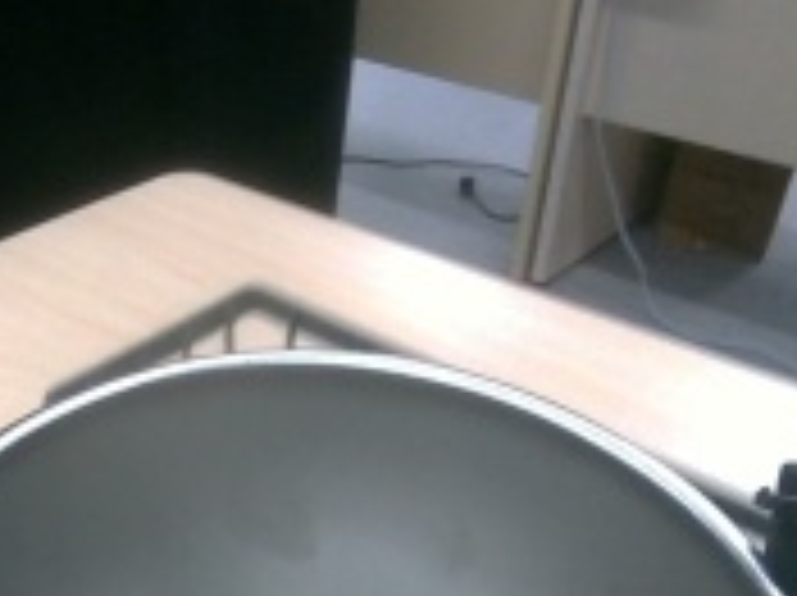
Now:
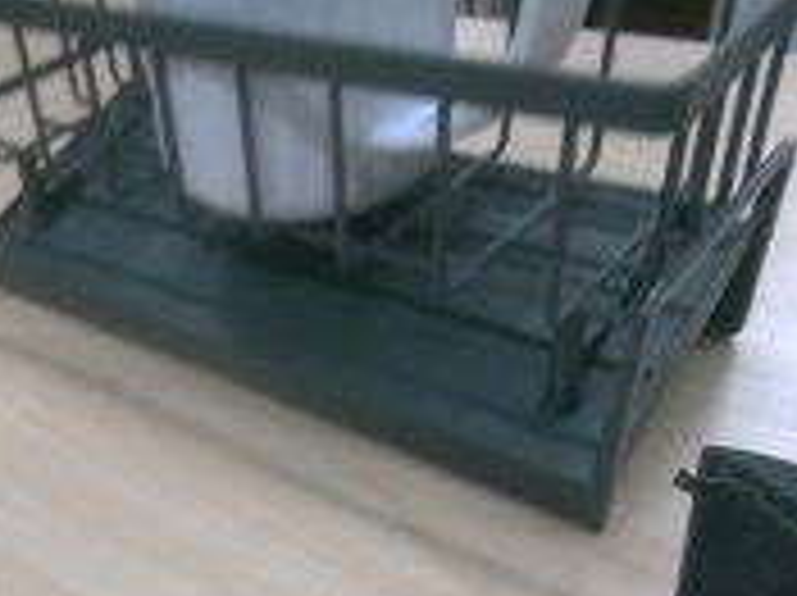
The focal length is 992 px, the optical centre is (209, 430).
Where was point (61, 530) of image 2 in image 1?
out of view
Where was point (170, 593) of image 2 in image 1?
out of view
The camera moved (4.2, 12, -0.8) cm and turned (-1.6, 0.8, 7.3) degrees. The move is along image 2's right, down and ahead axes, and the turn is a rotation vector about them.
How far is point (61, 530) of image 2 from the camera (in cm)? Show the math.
Match in image 1: out of view, so can't triangulate
Estimated depth ≈ 25.3 cm
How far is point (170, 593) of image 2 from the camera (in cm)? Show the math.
Match in image 1: out of view, so can't triangulate
Estimated depth ≈ 23.3 cm
